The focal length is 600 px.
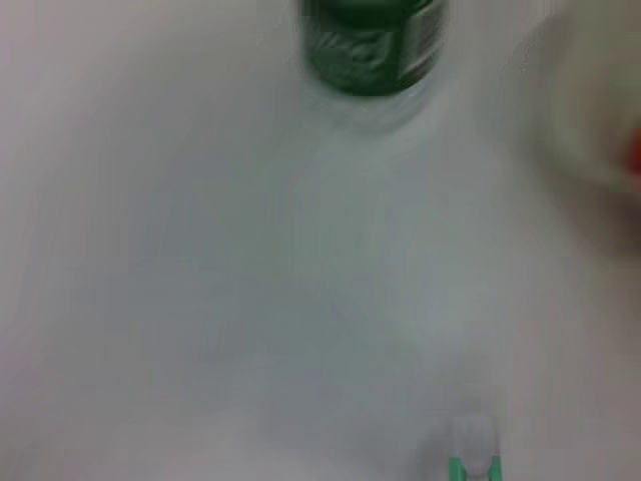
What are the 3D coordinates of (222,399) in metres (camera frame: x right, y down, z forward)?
(-0.041, 0.062, 0.241)

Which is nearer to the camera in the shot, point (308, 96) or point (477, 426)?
point (477, 426)

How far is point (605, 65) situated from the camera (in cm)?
24.8

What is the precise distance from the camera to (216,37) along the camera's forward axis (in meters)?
0.293

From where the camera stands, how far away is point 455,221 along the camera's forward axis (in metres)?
0.258

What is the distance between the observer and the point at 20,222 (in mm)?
270

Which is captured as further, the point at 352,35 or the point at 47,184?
the point at 47,184

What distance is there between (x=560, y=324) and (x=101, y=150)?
0.696ft

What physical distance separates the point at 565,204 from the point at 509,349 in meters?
0.067

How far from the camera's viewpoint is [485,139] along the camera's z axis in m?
0.269

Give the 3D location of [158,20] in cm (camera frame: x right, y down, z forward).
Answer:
(-8.2, -10.8, 29.8)

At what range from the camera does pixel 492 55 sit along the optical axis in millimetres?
281

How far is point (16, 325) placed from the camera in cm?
25.5

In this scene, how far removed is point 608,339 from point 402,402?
0.085m

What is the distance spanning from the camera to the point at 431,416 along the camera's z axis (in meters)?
0.235

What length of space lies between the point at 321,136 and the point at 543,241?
10.6 cm

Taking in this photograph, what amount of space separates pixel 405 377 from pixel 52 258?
158 millimetres

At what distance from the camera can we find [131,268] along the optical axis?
26.0 cm

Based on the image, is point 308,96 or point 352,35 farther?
point 308,96

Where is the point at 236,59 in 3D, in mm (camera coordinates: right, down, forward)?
(-43, -86, 289)
